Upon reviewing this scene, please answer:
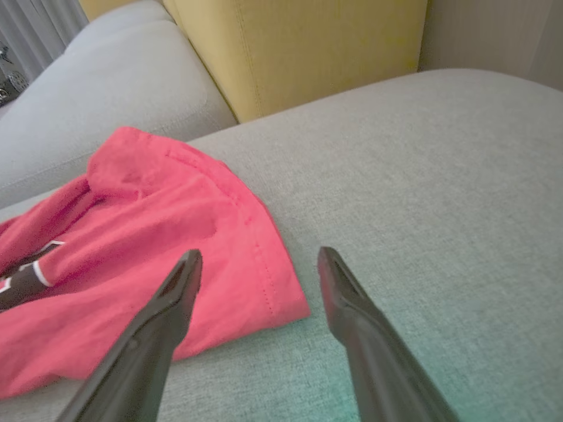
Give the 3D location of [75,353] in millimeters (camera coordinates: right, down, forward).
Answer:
(-100, 69, 126)

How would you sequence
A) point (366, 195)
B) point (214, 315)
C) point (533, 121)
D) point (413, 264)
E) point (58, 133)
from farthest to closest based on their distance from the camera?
point (58, 133) → point (533, 121) → point (366, 195) → point (413, 264) → point (214, 315)

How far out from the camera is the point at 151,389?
60 millimetres

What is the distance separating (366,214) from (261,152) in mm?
121

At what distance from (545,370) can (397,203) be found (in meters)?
0.108

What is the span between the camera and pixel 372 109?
301 millimetres

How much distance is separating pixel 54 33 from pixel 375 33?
3.580 meters

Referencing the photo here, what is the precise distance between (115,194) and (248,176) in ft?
0.361

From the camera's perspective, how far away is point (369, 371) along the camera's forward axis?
6.8cm

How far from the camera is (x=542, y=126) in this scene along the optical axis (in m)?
0.237

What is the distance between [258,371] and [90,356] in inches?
3.26

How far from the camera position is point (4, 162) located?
44.7 centimetres

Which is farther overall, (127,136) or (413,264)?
(127,136)

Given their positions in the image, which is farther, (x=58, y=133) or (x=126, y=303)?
(x=58, y=133)

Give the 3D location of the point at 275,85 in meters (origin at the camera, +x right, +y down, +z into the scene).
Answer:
(-0.009, -0.186, 0.447)

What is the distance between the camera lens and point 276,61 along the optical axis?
1.388 feet

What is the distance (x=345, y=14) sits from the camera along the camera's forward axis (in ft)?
1.352

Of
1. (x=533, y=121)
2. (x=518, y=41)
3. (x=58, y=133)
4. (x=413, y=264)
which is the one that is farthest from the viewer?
(x=58, y=133)

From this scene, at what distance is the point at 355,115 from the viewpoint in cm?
29.6

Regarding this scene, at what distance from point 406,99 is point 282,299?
0.867 ft

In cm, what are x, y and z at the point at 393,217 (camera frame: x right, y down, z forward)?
(6.8, 0.4, 18.4)

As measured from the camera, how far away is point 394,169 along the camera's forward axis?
0.717 feet

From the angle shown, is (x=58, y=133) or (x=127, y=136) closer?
(x=127, y=136)
